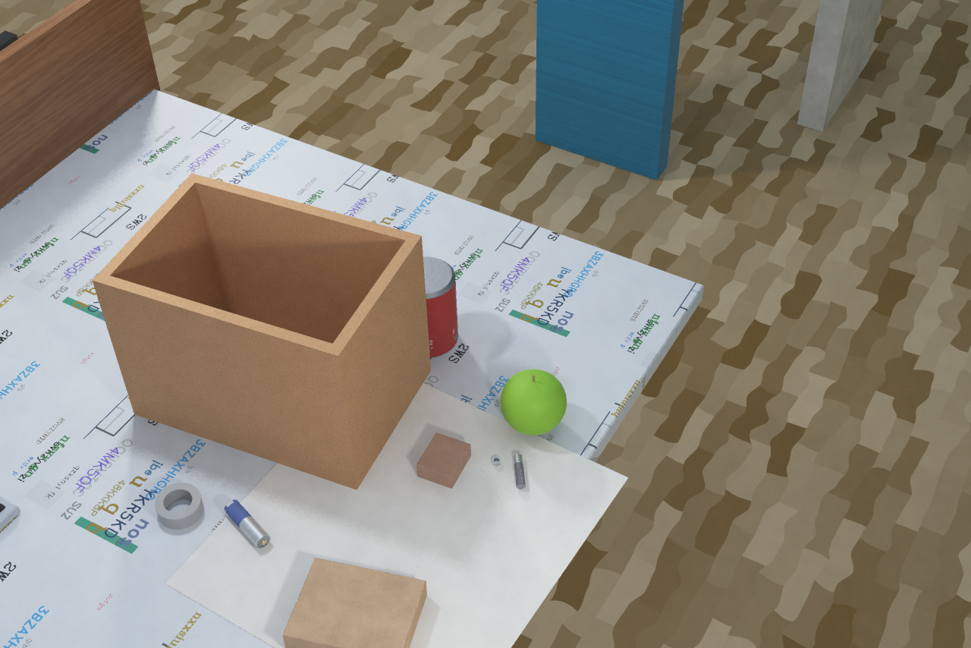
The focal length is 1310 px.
Q1. What depth does the camera see pixel 306,415 at? Roughly is fine.
A1. Around 1.4 meters

Q2. Checking: how far is pixel 124,340 from the battery near 519,471? Roughly is fine.
A2. Around 0.5 meters

Q3. Pixel 271,237 is how far from the camera? Roughly is fine.
A3. Around 1.5 meters

Q4. Quick one: depth of the block near 444,460? Roughly is fine.
A4. Around 1.5 meters

Q5. How far off is the battery near 519,471 from whoever took this picture? Roughly is fine.
A5. Around 1.5 meters

